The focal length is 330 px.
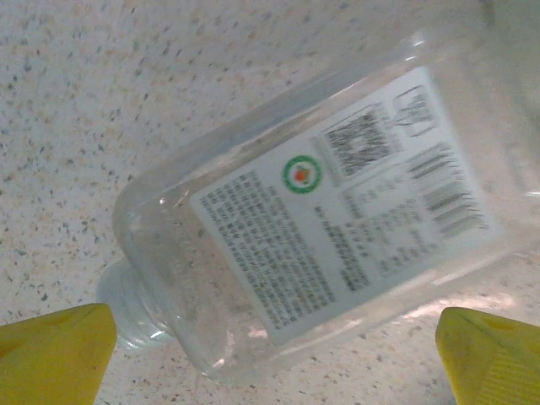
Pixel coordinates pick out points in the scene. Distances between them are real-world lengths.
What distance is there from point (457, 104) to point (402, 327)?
4.38 inches

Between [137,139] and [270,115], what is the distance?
0.213 feet

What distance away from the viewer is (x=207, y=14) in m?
0.147

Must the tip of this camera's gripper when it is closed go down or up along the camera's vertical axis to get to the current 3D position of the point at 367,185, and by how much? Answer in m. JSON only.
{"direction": "up", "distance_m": 0.040}

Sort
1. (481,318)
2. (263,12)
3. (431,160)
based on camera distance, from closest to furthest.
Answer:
1. (481,318)
2. (431,160)
3. (263,12)

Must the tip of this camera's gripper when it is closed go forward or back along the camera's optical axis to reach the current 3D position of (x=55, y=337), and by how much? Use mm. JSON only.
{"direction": "back", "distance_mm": 22}

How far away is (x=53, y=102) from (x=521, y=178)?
0.224m

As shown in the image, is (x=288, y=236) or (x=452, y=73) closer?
(x=288, y=236)

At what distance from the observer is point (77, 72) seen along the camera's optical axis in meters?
0.153

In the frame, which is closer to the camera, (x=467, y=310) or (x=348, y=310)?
(x=467, y=310)

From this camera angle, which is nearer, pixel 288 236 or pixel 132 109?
pixel 288 236

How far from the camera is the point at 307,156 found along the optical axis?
10.4 cm

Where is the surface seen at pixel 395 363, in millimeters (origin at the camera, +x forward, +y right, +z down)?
(168, 65, 83)

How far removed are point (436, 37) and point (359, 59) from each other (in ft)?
0.115

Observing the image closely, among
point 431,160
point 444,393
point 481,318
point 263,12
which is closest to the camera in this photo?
point 481,318

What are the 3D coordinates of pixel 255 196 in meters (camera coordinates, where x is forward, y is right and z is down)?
(0.107, -0.005, -0.002)

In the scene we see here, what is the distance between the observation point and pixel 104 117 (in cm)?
15.6

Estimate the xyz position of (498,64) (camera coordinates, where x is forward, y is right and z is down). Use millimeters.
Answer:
(146, 103, -62)

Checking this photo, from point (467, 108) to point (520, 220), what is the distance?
0.059m

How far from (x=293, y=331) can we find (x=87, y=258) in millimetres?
116

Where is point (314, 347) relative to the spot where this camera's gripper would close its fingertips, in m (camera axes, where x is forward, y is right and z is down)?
(0.075, 0.022, 0.040)

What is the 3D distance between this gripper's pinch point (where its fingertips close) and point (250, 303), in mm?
26

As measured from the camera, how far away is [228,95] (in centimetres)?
15.2

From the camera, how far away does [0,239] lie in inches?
6.58

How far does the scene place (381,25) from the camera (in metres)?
0.145

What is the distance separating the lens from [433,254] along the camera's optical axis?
0.107 meters

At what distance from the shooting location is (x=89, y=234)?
0.542 ft
